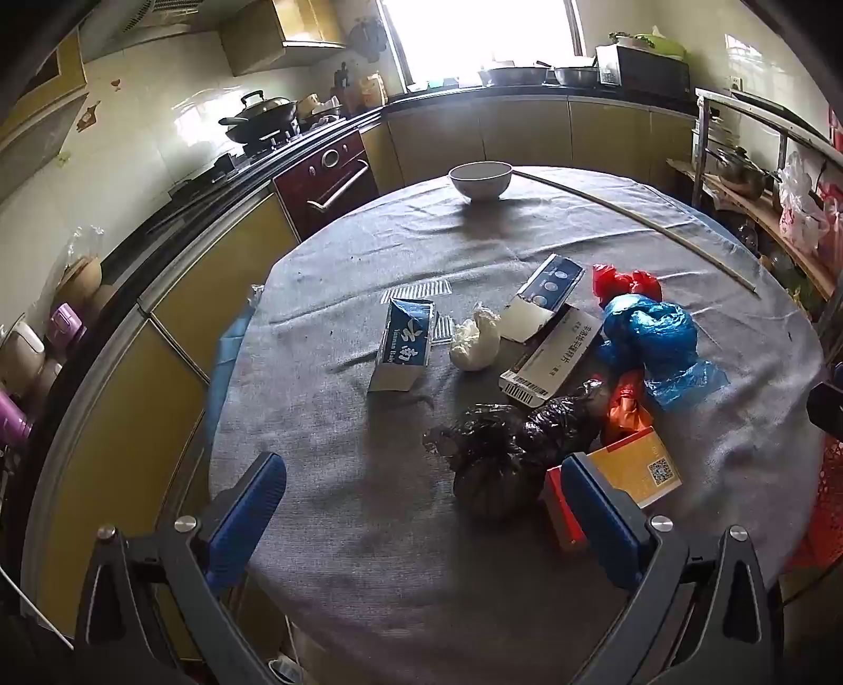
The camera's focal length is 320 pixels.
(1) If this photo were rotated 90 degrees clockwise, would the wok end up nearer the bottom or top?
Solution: top
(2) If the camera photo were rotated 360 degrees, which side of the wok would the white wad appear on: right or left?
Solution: right
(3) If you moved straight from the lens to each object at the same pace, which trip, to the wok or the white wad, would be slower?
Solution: the wok
